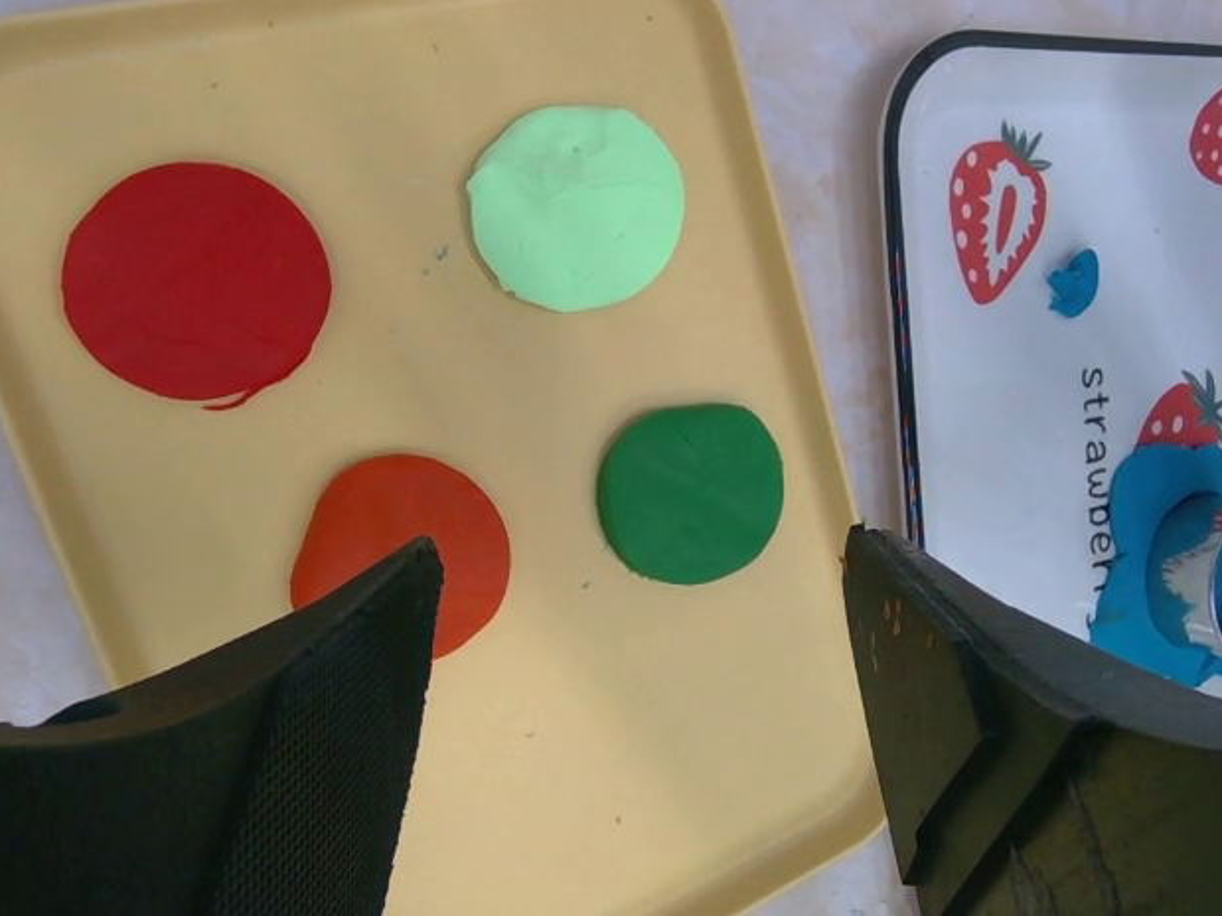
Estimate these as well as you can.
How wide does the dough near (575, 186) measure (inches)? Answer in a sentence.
In reality, the dough near (575, 186) is 2.6 in wide.
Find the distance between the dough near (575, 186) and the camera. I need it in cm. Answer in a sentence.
The camera is separated from the dough near (575, 186) by 25.8 cm.
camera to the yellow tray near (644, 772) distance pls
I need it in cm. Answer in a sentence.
From the viewpoint of this photo, the yellow tray near (644, 772) is 27.9 cm away.
